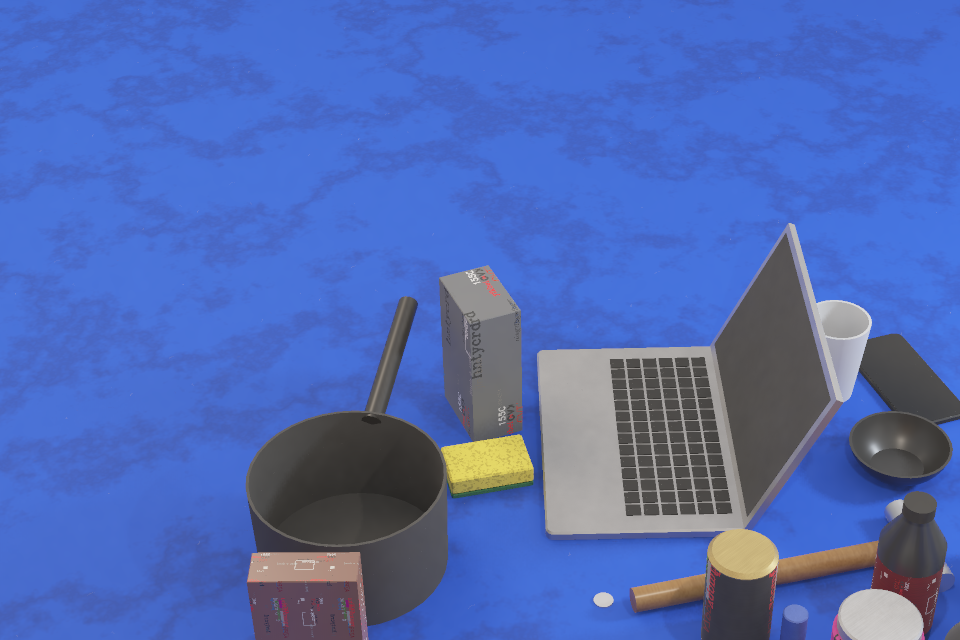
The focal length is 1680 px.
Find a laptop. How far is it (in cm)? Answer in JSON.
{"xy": [689, 418], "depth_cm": 188.5}
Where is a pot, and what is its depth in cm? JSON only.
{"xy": [359, 491], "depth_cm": 181.3}
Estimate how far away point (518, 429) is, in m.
1.891
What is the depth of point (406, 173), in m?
2.336
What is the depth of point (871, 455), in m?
1.840
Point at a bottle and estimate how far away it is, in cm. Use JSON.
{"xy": [912, 556], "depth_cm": 155.4}
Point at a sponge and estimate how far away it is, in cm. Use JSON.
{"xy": [487, 466], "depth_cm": 181.0}
